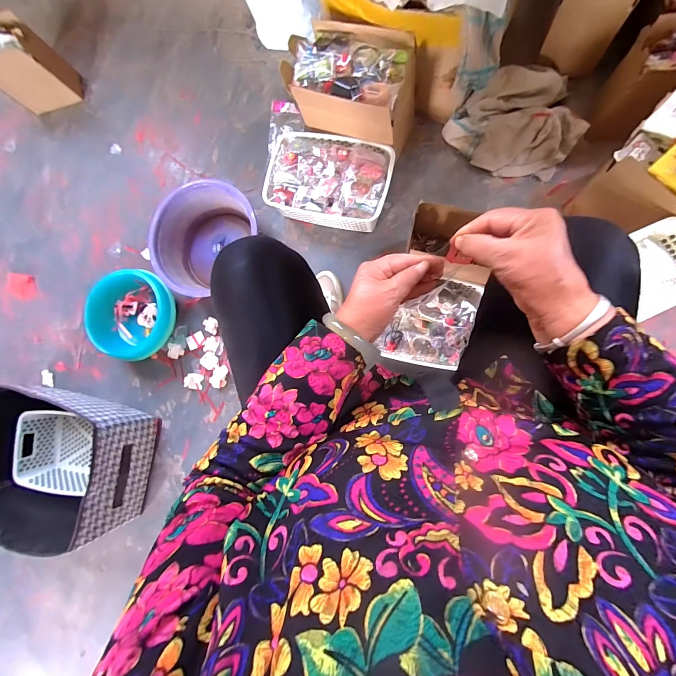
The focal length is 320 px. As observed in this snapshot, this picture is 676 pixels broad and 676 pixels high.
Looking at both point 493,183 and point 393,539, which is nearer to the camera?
point 393,539

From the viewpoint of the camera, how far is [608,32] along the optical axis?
667 millimetres

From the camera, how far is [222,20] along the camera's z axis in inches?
37.50

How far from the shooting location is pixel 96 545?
0.950 metres

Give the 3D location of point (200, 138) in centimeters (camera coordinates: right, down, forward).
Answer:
(-40.8, -59.4, 93.8)

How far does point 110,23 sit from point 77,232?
709mm

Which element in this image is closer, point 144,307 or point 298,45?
point 298,45

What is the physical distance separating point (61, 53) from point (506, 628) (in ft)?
5.572

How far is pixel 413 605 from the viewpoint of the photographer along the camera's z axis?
143mm

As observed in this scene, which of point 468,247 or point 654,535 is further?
point 468,247

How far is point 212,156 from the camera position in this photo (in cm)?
93.4

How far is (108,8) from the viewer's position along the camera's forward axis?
103.8 centimetres

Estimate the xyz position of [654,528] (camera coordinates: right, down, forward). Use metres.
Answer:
(0.166, 0.100, 0.166)

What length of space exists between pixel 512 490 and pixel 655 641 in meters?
0.075

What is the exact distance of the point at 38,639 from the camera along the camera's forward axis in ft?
3.384

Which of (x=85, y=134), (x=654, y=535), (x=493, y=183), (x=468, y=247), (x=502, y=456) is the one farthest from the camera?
(x=85, y=134)

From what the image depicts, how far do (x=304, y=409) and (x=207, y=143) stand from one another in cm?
95.9

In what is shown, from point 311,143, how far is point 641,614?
89.5cm

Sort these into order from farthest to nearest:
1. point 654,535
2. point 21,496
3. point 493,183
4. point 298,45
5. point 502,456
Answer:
1. point 21,496
2. point 493,183
3. point 298,45
4. point 502,456
5. point 654,535

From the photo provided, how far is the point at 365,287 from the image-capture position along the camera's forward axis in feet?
1.065

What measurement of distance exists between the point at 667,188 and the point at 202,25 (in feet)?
4.174

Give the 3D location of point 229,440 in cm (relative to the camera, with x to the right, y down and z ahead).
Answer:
(-10.8, 10.2, 31.5)

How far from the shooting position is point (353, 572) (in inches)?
6.42
